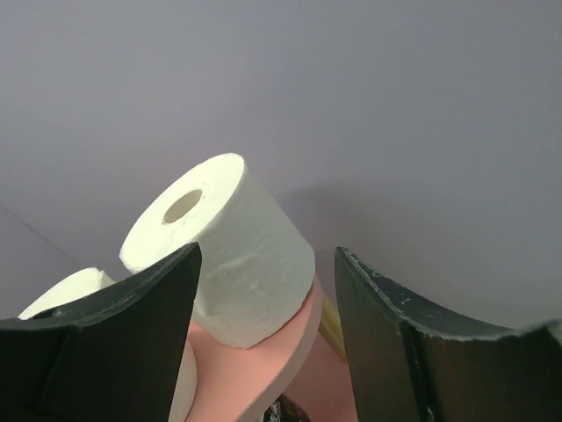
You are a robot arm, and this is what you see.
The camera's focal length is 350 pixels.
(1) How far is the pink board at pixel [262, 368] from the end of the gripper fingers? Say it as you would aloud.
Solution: Twelve centimetres
